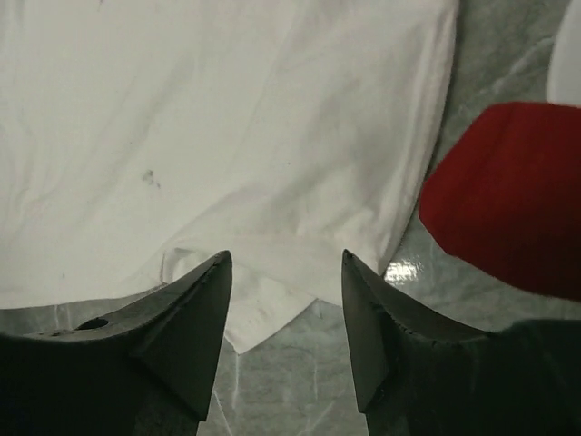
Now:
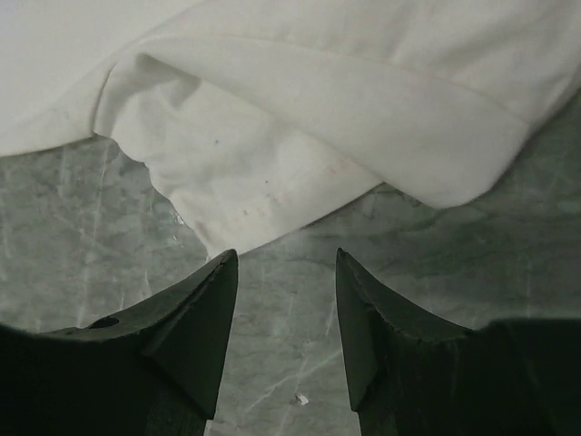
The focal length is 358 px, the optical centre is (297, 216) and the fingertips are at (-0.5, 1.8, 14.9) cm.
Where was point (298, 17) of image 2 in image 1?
[243, 221]
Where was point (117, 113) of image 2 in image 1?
[173, 271]
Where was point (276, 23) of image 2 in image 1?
[233, 226]
